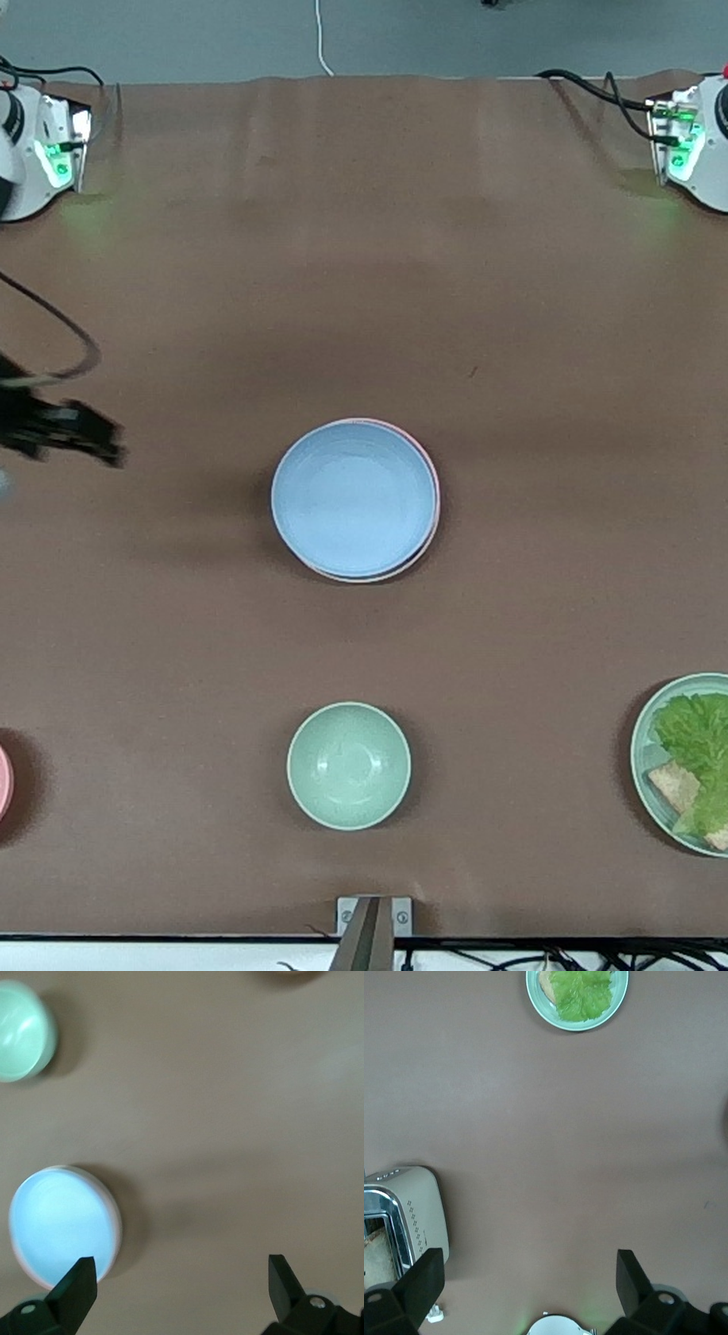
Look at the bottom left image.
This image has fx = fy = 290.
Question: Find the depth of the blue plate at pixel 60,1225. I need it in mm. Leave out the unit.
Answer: 475

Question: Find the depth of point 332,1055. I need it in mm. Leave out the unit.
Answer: 380

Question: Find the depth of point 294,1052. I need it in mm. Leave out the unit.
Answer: 393

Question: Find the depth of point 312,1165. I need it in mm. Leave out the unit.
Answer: 400

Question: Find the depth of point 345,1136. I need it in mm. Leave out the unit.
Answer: 385

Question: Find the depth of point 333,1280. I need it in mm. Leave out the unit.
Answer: 401

